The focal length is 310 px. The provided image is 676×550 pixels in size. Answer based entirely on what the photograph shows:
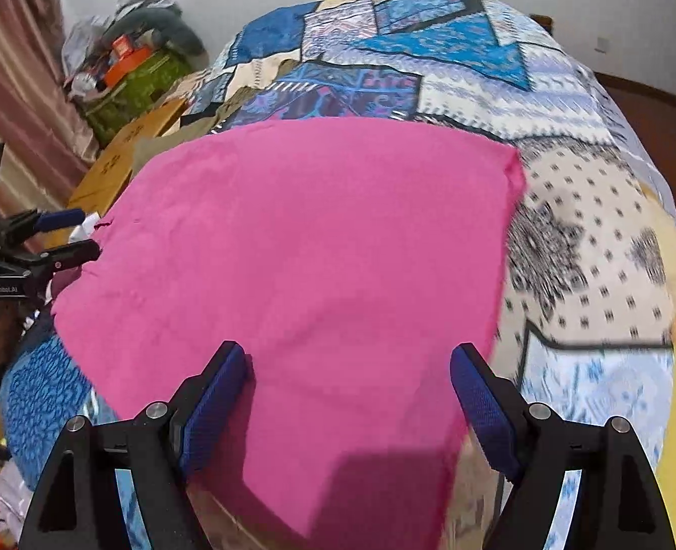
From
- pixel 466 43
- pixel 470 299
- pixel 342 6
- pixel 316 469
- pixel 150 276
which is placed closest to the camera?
pixel 316 469

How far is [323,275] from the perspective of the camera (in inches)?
5.54

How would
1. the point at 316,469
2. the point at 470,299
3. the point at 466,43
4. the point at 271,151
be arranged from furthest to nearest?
the point at 466,43
the point at 271,151
the point at 470,299
the point at 316,469

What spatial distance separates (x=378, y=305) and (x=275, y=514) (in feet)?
0.308

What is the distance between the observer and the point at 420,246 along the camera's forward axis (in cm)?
14.9

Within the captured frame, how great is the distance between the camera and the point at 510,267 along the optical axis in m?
0.166

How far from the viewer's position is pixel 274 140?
0.695 ft

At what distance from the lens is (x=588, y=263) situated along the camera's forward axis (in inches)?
6.70

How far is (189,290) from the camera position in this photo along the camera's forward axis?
146 millimetres

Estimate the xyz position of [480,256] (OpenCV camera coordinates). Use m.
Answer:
(0.073, -0.009, 0.148)

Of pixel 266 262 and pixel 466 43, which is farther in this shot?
pixel 466 43

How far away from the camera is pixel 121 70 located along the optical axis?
0.998 m

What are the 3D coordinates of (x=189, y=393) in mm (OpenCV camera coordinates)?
(-44, 35, 79)

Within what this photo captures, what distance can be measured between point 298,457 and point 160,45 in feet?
6.242

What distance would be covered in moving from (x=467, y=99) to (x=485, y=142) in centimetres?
10.5

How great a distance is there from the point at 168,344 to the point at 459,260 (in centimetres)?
14.5

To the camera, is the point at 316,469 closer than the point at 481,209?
Yes

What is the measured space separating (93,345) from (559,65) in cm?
57.7

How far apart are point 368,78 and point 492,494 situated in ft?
1.257

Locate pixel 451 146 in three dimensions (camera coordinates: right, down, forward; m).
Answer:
(0.079, -0.091, 0.197)

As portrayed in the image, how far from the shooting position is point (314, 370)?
115 mm

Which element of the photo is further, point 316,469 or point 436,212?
point 436,212

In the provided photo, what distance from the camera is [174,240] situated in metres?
0.171
